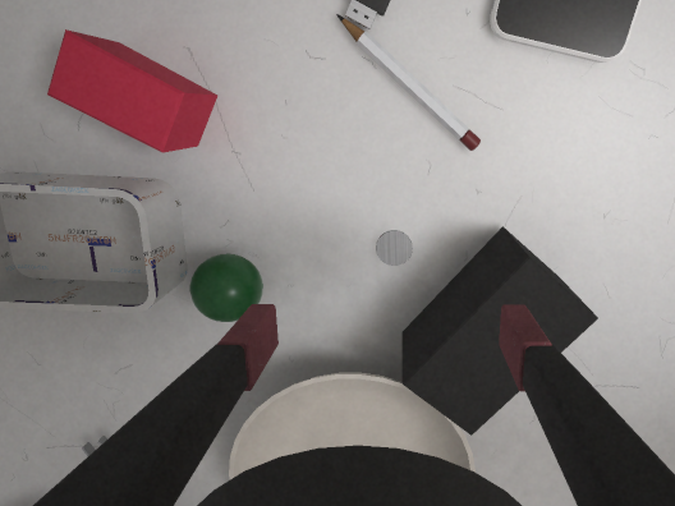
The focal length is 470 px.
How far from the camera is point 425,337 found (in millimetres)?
259

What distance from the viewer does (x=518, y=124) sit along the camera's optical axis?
0.255 m

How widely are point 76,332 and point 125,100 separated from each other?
0.170 metres

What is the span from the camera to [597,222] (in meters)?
0.264

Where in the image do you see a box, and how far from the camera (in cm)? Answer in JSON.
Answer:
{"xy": [468, 330], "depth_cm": 22.9}

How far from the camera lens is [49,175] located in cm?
29.2

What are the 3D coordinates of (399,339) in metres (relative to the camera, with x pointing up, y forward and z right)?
(-0.057, 0.303, 0.042)

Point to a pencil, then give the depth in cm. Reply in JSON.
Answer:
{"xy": [412, 84], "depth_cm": 25.0}

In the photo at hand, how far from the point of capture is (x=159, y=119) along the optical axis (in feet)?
0.777

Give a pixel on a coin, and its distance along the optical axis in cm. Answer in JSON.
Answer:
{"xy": [394, 248], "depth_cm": 28.4}

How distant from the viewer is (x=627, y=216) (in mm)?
261

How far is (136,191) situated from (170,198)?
24 millimetres

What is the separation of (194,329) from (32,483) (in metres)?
0.183

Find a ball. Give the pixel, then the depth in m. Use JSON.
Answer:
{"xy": [225, 286], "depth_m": 0.266}

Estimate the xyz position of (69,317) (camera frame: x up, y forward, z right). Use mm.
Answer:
(-42, 328, -168)

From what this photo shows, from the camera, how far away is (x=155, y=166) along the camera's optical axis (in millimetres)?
291

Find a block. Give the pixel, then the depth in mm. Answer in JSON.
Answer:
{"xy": [131, 92], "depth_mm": 235}

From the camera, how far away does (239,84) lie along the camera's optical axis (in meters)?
0.271
